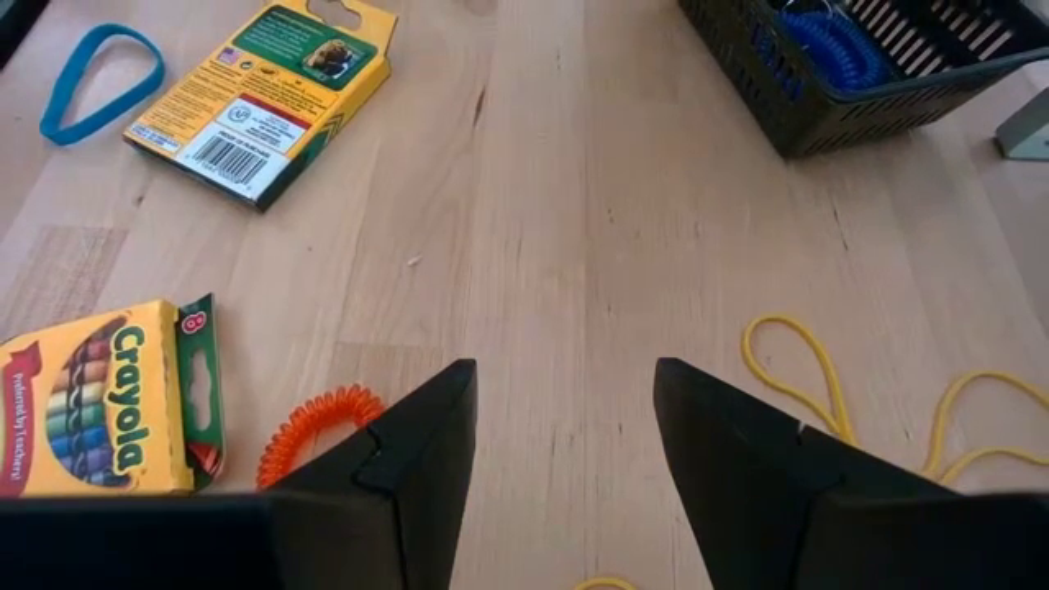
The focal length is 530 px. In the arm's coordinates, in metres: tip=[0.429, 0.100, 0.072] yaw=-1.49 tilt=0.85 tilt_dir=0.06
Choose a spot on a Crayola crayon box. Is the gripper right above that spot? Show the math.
Crayola crayon box: pixel (99, 394)
Going straight down, the gripper lands at: (547, 459)
Offset right in the picture ≈ -0.150 m
Offset up in the picture ≈ 0.017 m
Picture right, in the arm's axes = (cos(yaw), sin(yaw)) = (cos(-1.49), sin(-1.49)) = (0.081, -0.997)
Picture up, in the arm's axes = (-sin(yaw), cos(yaw)) = (0.997, 0.081)
Move = offset right × picture right + offset up × picture up = -0.150 × (0.081, -0.997) + 0.017 × (0.997, 0.081) = (0.005, 0.151) m
New position = tip + move = (0.429, 0.100) + (0.005, 0.151) = (0.434, 0.251) m
Distance to move = √(0.005² + 0.151²) = 0.151 m
Lined up (within 0.02 m)? 0.151 ≥ 0.02, so no
